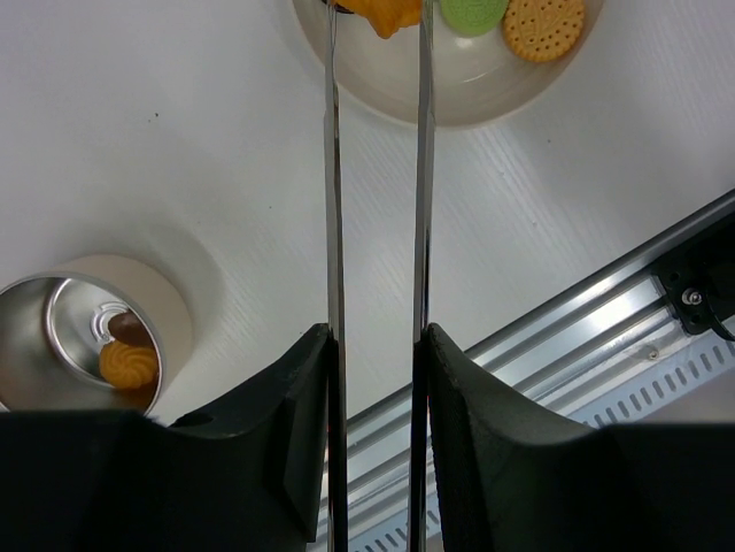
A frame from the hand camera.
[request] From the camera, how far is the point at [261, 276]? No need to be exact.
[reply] About 0.33 m from the camera.
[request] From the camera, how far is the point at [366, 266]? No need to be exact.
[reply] About 0.33 m from the camera.
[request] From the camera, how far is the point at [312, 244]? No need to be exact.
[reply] About 0.33 m from the camera.
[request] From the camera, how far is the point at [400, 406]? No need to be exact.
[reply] About 0.37 m from the camera.
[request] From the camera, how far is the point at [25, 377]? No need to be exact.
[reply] About 0.31 m from the camera.
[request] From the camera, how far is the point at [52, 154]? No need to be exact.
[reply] About 0.31 m from the camera.
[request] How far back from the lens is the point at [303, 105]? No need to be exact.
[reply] Roughly 0.30 m from the viewpoint.
